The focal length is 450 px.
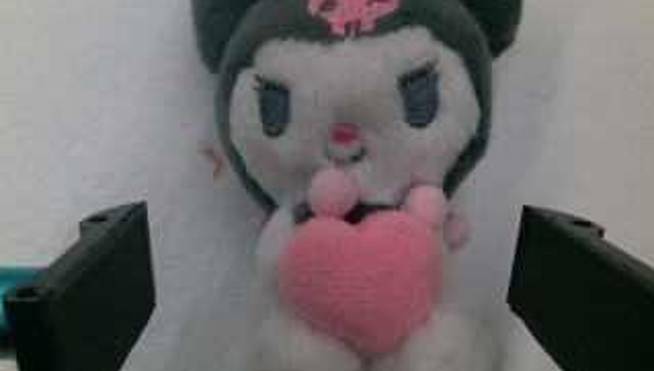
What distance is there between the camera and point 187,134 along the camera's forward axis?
137 millimetres

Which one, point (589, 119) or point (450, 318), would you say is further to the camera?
point (589, 119)

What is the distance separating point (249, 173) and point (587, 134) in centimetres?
10.6

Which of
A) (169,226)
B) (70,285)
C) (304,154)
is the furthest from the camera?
(169,226)

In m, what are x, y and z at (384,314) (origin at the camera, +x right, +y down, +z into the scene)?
(0.009, 0.022, 0.074)

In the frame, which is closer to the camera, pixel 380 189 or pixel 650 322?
pixel 650 322

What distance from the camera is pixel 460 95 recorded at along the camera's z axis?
0.089 meters

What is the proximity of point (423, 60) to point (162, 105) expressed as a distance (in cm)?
8.8

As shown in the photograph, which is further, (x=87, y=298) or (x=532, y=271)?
(x=532, y=271)

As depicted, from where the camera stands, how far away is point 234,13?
0.111 m

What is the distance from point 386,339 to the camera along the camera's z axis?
0.246ft

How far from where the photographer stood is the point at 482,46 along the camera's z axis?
0.308 feet

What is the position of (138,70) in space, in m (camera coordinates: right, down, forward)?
(-0.062, -0.037, 0.142)

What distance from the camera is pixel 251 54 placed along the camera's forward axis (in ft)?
0.307

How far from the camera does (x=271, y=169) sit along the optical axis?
92 mm

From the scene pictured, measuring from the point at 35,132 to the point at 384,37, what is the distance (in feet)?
0.379

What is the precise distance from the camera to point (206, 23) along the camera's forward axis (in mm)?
115

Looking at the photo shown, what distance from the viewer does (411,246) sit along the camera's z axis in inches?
3.13

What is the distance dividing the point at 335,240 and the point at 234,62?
0.045 m

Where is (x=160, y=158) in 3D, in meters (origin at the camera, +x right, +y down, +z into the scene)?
(-0.052, -0.008, 0.135)

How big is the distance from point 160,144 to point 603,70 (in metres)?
0.140

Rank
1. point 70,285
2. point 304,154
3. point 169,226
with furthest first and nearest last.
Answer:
point 169,226, point 304,154, point 70,285

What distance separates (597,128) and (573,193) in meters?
0.022
